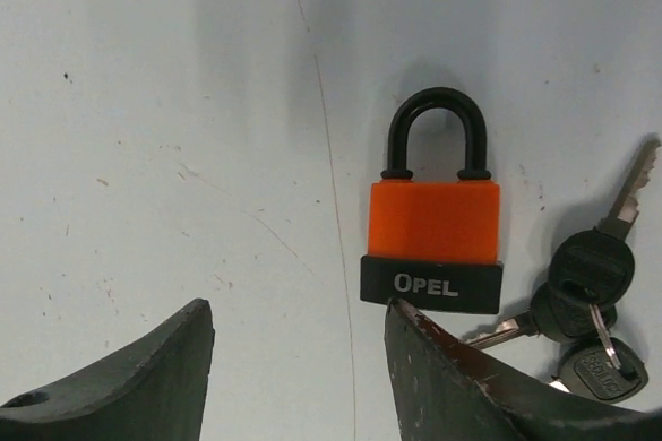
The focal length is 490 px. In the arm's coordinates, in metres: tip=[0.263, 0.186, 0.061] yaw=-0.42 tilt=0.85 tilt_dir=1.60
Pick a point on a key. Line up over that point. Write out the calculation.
Key: at (591, 379)
Where the gripper would land: (353, 282)
Error right in the picture ≈ 0.083 m
Error up in the picture ≈ -0.024 m
Picture right, in the arm's axes = (cos(yaw), sin(yaw)) = (cos(-0.42), sin(-0.42)) = (0.913, -0.408)
Picture up, in the arm's axes = (-sin(yaw), cos(yaw)) = (0.408, 0.913)
Move = error right × picture right + error up × picture up = 0.083 × (0.913, -0.408) + (-0.024) × (0.408, 0.913) = (0.066, -0.056) m
New position = tip + move = (0.263, 0.186) + (0.066, -0.056) = (0.329, 0.130) m
Length of the move = √(0.066² + (-0.056)²) = 0.087 m
Lined up before moving (within 0.02 m)? 0.087 ≥ 0.02, so no
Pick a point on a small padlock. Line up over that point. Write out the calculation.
Small padlock: at (428, 264)
Where the gripper would land: (353, 282)
Error right in the picture ≈ 0.034 m
Error up in the picture ≈ 0.013 m
Picture right, in the arm's axes = (cos(yaw), sin(yaw)) = (cos(-0.42), sin(-0.42)) = (0.913, -0.408)
Picture up, in the arm's axes = (-sin(yaw), cos(yaw)) = (0.408, 0.913)
Move = error right × picture right + error up × picture up = 0.034 × (0.913, -0.408) + 0.013 × (0.408, 0.913) = (0.036, -0.002) m
New position = tip + move = (0.263, 0.186) + (0.036, -0.002) = (0.299, 0.184) m
Length of the move = √(0.036² + (-0.002)²) = 0.036 m
Lined up before moving (within 0.02 m)? 0.036 ≥ 0.02, so no
